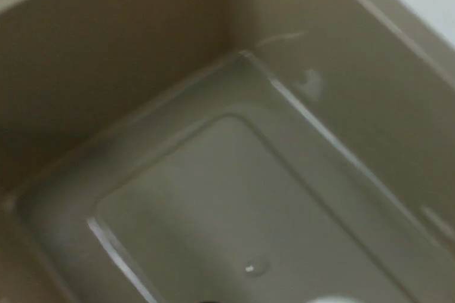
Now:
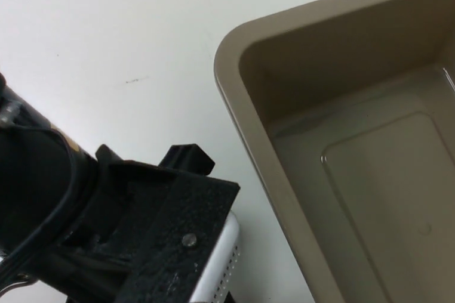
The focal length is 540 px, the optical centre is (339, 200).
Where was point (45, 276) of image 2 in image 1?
moved
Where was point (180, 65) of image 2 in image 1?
out of view
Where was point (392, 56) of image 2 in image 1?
[151, 54]
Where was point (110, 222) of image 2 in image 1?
moved
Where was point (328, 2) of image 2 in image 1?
out of view
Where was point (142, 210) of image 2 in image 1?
moved
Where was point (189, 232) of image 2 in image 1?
moved
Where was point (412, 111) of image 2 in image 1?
[216, 117]
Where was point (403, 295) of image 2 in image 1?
out of view
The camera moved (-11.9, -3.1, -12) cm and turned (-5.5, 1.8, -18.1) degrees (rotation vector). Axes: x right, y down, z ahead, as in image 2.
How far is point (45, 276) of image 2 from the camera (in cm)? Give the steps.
Match in image 1: it moved, so can't triangulate
Estimated depth ≈ 22.5 cm
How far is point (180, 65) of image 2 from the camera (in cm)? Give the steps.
Match in image 1: out of view, so can't triangulate
Estimated depth ≈ 40.6 cm
